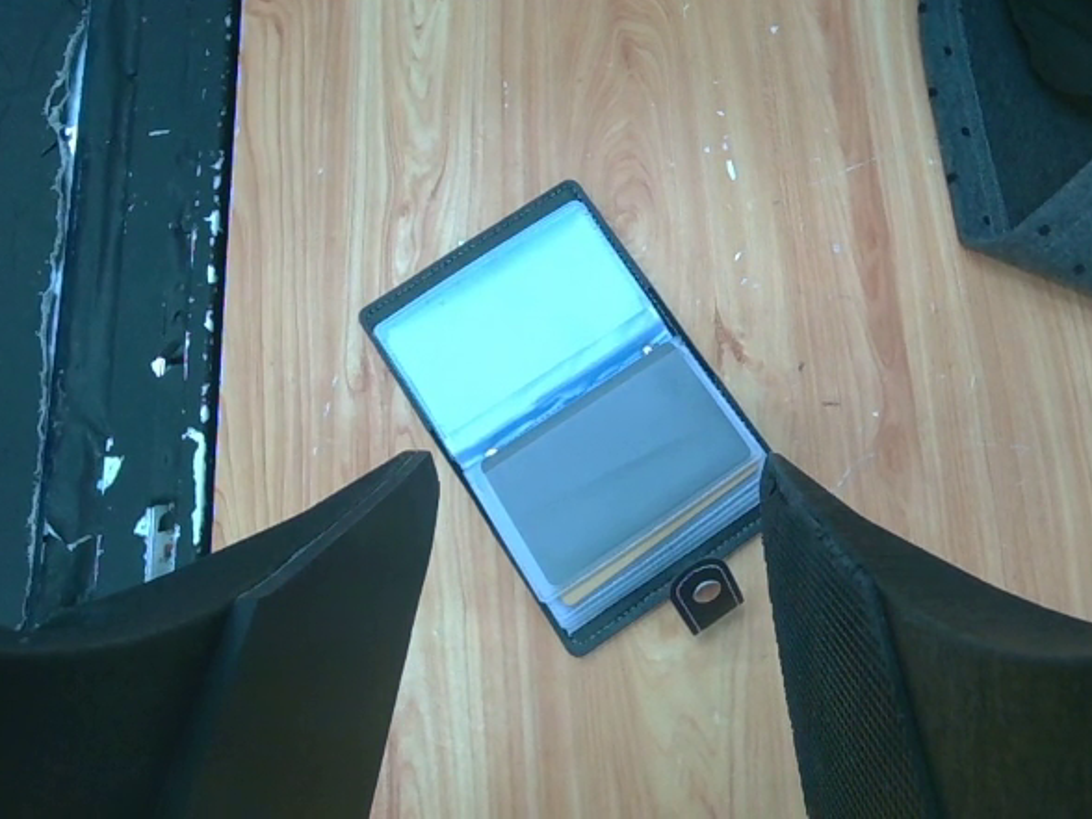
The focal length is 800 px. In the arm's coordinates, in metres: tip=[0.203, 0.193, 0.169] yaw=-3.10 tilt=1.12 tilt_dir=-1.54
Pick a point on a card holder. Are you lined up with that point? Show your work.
Card holder: at (602, 446)
Spot straight below the gripper: (598, 521)
Gap right in the picture ~ 0.002 m
Gap up in the picture ~ 0.026 m
Picture right, in the arm's axes = (cos(yaw), sin(yaw)) = (cos(-3.10), sin(-3.10)) = (-0.999, -0.042)
Picture up, in the arm's axes = (-sin(yaw), cos(yaw)) = (0.042, -0.999)
Move = gap right * picture right + gap up * picture up = 0.002 * (-0.999, -0.042) + 0.026 * (0.042, -0.999) = (-0.001, -0.026) m
New position = tip + move = (0.203, 0.193) + (-0.001, -0.026) = (0.202, 0.167) m
Length of the move = sqrt((-0.001)**2 + (-0.026)**2) = 0.026 m
Lined up (within 0.02 m)? 0.026 >= 0.02, so no
